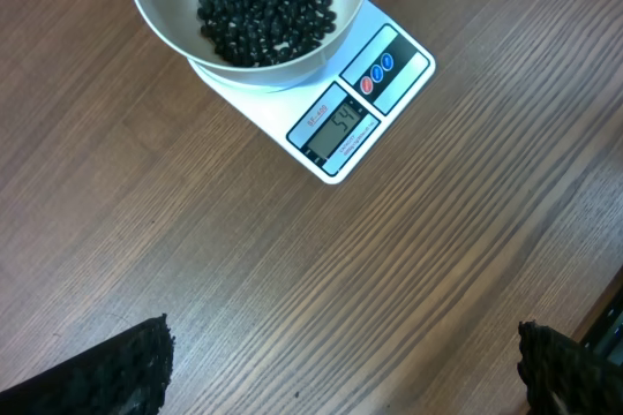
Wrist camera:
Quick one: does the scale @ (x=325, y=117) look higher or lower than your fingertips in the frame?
In the frame, the scale @ (x=325, y=117) appears higher than the fingertips.
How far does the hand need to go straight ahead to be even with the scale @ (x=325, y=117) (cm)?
The scale @ (x=325, y=117): 25.7 centimetres.
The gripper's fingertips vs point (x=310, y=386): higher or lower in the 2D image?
In the 2D image, the gripper's fingertips appear higher than point (x=310, y=386).
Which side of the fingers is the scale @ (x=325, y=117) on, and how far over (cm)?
2.5 centimetres to the left, roughly.
